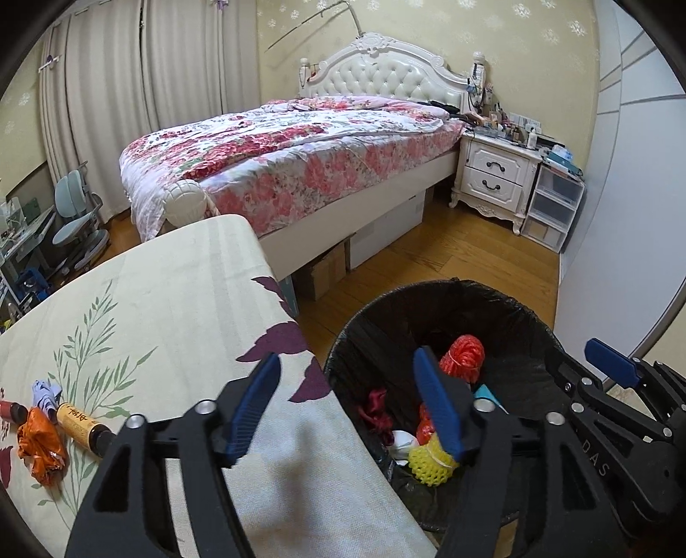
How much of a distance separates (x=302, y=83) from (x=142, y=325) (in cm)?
303.4

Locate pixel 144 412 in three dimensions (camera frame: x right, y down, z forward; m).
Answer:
(-0.128, 0.079, 0.118)

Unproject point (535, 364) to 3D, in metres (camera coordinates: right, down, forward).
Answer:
(0.227, 0.090, 0.244)

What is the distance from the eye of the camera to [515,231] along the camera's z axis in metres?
1.436

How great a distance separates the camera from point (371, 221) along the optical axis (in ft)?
3.425

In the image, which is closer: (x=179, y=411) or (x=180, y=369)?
(x=179, y=411)

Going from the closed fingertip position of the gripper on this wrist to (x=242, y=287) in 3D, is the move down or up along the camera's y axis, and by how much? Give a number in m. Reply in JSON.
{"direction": "up", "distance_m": 0.036}

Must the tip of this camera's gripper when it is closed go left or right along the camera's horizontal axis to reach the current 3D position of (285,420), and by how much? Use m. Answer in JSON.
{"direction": "left", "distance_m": 0.032}

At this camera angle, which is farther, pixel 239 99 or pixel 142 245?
pixel 239 99

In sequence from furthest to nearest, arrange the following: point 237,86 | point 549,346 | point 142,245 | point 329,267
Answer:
point 237,86, point 329,267, point 142,245, point 549,346

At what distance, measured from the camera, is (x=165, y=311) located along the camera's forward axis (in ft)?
0.600

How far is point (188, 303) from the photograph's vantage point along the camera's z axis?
0.191m

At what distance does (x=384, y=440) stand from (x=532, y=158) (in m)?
1.644

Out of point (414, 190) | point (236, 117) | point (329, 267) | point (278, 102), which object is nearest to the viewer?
point (329, 267)

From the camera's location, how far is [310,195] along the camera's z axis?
71.6cm

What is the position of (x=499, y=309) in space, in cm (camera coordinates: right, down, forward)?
(19.1, 2.6, 28.4)

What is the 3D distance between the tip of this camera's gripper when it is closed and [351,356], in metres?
0.125

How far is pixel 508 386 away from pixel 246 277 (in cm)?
32.1

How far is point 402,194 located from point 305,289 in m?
0.621

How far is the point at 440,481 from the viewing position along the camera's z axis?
19.9 centimetres

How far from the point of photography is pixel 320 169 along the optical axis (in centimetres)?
69.7

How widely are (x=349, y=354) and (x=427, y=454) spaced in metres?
0.131

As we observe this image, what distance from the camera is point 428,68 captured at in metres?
1.425

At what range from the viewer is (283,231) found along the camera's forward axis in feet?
2.320

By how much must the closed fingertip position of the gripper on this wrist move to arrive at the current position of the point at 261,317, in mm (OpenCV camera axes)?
(-60, -14, 53)

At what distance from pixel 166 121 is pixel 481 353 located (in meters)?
3.005
